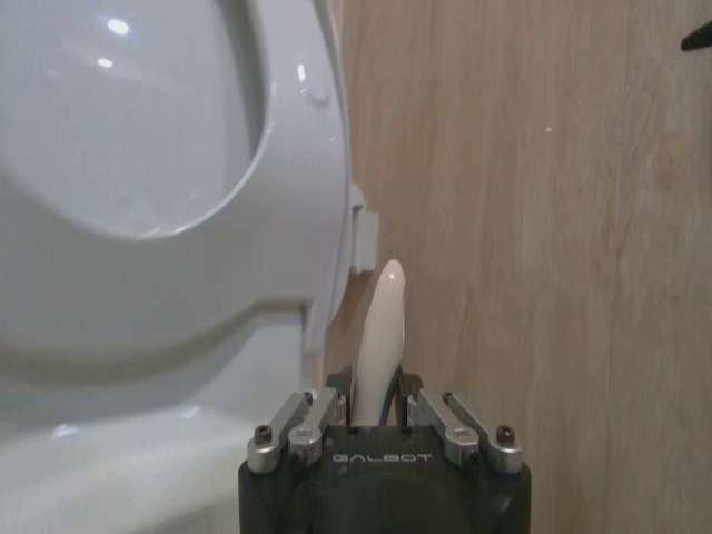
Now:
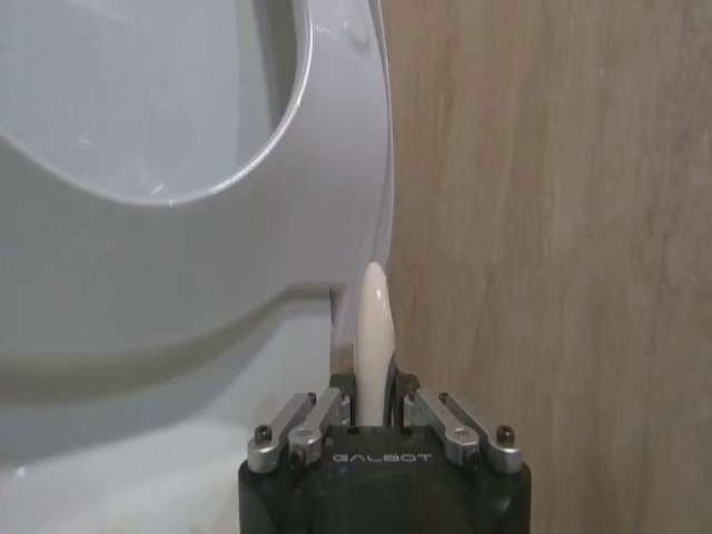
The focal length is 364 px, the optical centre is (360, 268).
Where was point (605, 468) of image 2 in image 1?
[574, 471]
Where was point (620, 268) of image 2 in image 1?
[581, 282]
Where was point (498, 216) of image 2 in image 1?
[476, 237]
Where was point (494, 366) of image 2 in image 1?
[475, 377]
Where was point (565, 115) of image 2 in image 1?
[531, 144]
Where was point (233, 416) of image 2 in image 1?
[215, 403]
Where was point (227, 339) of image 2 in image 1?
[210, 341]
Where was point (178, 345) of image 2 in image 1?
[170, 343]
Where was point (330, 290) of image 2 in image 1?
[301, 303]
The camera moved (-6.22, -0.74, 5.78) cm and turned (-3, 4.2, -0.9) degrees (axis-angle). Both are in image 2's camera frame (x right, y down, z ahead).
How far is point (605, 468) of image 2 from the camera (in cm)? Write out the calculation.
In image 1: (574, 471)
Lens distortion: small, but non-square pixels can throw off triangulation
Depth by eye ≈ 45.4 cm
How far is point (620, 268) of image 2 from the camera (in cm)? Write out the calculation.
In image 1: (581, 282)
Lens distortion: small
Corrected for the turn = (581, 282) rotated by (3, -4.2, 0.9) degrees = (546, 266)
Shift in x = 546 - 620 = -74 px
Pixels from centre = 546 - 360 = 186 px
Depth = (focal length · move right - pixels from centre · move ahead) / shift = (364 · (-6.22) - 186 · 5.78) / (-74) = (-2264.08 - 1075.08) / (-74) = -3339.16 / (-74) = 45.1 cm
